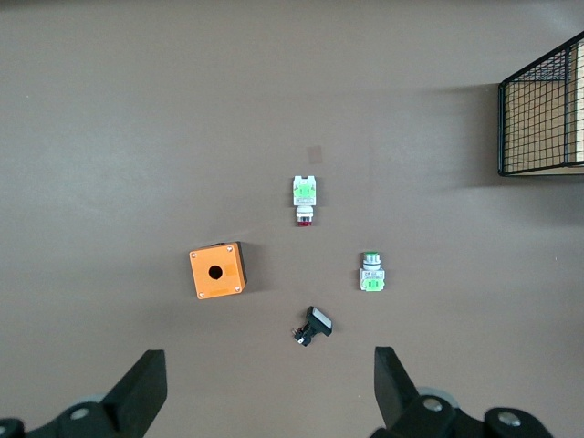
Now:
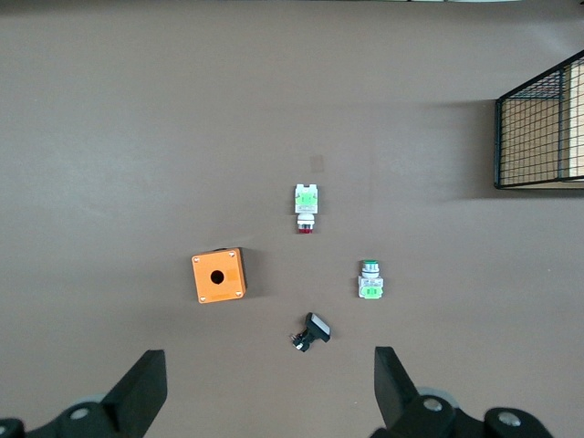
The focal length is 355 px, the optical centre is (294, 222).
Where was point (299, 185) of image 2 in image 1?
[297, 177]
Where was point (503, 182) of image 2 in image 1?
[507, 168]
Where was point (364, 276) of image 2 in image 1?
[365, 268]
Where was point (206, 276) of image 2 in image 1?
[204, 271]
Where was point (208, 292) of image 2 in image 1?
[207, 287]
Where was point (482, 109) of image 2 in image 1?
[484, 93]
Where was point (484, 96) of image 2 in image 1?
[486, 80]
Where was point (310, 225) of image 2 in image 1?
[309, 218]
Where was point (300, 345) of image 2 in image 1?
[302, 339]
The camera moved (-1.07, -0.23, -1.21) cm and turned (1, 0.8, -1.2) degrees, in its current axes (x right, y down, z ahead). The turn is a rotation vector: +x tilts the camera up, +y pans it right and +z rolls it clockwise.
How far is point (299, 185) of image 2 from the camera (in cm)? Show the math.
Match in image 1: (297, 177)
Lens distortion: small
Without the rotation = (297, 177) rotated by (-1, -0.8, 1.2) degrees = (293, 183)
Parallax in x = 293 - 299 = -6 px, too small to triangulate
Estimated depth ~ 60.9 cm
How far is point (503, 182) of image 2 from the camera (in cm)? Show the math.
Match in image 1: (507, 168)
Lens distortion: small
Without the rotation = (507, 168) rotated by (-1, -0.8, 1.2) degrees = (501, 179)
Parallax in y = 179 - 182 = -3 px, too small to triangulate
Estimated depth ~ 61.2 cm
